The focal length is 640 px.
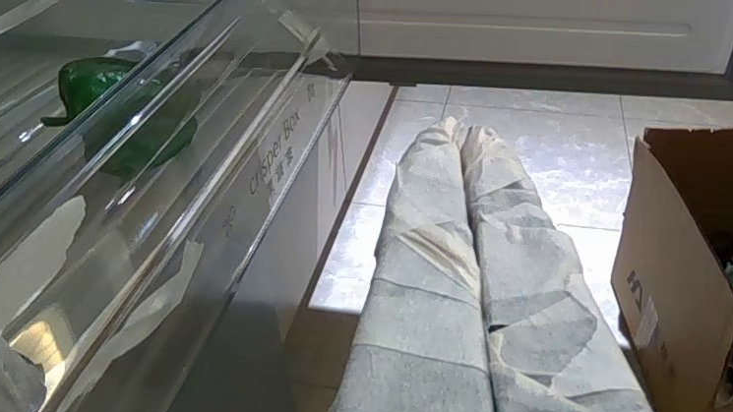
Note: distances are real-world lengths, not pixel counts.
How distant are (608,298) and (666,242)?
1.045 ft

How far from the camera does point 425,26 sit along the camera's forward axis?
584 millimetres

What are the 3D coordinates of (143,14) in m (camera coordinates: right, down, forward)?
(-0.212, -0.181, 0.614)

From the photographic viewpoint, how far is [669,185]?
43.82 inches

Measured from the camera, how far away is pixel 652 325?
1.220m

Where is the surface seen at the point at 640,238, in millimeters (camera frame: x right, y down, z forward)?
(552, 68, 1273)

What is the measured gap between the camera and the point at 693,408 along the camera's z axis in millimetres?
1048

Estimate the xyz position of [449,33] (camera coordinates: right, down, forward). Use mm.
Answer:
(75, -158, 584)

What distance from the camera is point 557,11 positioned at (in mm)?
550

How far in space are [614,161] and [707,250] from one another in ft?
3.005

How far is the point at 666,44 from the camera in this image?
0.551 metres

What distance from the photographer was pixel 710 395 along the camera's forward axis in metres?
0.978

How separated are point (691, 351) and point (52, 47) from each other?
3.347 ft

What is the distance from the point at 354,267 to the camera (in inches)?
61.08

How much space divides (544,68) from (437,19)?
110 mm

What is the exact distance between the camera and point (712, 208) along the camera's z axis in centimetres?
133.3
